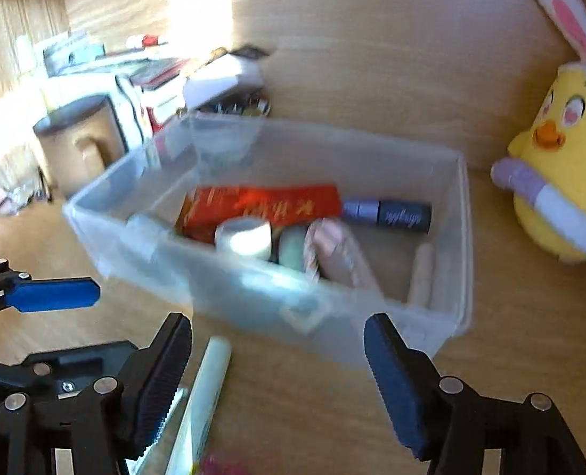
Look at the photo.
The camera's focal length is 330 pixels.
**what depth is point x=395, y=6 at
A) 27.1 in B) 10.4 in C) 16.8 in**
B

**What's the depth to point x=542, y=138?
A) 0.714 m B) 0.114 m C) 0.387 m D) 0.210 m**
D

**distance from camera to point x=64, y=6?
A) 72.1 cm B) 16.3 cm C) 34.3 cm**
C

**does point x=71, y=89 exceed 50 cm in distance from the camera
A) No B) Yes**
A

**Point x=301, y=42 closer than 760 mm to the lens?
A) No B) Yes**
B

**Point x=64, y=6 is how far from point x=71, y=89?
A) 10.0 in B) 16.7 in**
A

